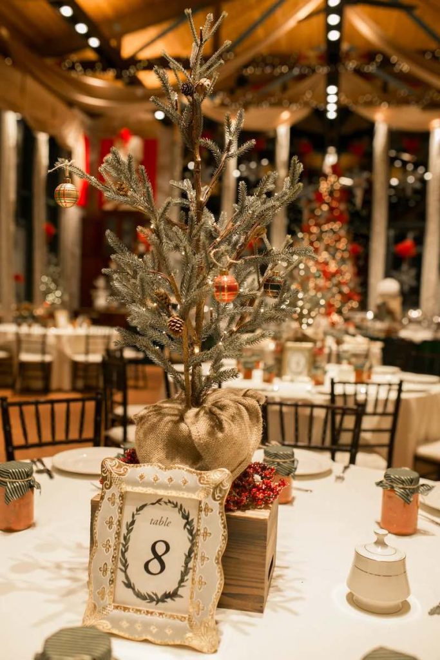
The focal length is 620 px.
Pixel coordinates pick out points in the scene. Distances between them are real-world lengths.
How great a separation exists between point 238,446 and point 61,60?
411 inches

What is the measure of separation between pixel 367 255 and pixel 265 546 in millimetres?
10815

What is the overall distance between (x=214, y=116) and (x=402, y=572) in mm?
10110

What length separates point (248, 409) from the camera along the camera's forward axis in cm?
122

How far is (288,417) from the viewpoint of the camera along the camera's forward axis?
3.66 m

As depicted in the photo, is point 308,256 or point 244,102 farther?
point 244,102

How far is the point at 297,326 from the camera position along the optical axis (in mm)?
4355

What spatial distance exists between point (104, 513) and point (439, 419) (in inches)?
128

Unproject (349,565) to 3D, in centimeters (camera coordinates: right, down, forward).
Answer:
(28, 50, 132)

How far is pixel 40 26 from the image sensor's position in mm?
9211

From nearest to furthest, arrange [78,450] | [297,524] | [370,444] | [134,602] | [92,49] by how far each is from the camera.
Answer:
[134,602]
[297,524]
[78,450]
[370,444]
[92,49]

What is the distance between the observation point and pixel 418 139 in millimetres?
11383

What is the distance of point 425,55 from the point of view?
424 inches

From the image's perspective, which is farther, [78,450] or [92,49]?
[92,49]

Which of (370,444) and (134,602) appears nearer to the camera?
(134,602)

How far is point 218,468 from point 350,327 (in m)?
5.46

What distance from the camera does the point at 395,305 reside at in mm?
9070

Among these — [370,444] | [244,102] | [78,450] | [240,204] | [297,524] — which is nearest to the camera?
[240,204]

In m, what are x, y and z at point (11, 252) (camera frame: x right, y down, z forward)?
(-2.96, -1.09, 8.78)

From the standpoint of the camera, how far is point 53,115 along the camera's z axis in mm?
9555

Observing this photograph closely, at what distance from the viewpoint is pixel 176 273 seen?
1.25 metres

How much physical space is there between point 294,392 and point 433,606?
2.49 metres

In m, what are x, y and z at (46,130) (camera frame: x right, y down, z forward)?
(-2.67, -3.06, 9.48)
